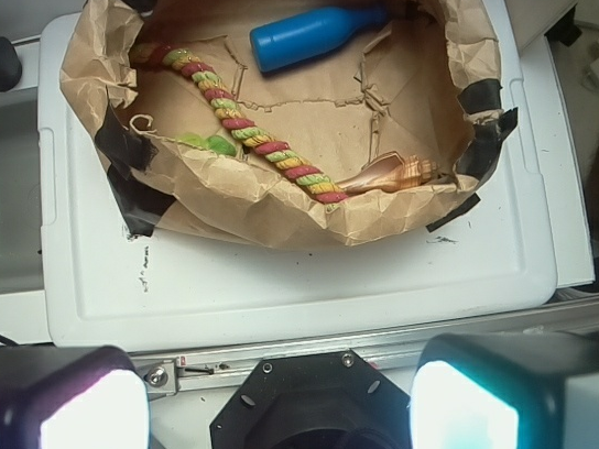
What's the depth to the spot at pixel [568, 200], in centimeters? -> Looks like 31.0 centimeters.
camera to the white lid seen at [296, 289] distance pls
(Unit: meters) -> Roughly 0.286 meters from the viewpoint.
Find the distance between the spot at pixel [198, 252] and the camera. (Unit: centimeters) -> Somewhere near 28.6 centimeters.
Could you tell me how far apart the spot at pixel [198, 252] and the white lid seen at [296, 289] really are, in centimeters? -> Approximately 8.4 centimeters.
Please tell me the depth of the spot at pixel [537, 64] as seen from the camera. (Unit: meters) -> 0.320 meters, roughly.
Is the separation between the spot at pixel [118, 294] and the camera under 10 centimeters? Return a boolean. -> False
